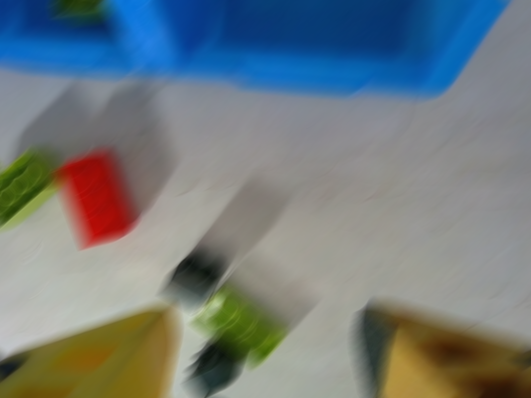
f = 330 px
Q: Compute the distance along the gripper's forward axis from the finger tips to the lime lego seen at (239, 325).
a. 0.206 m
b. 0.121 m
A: b.
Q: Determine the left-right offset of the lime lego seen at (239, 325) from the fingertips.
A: 0.020 m left
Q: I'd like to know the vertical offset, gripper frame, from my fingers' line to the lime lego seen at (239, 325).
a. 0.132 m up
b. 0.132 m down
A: b.
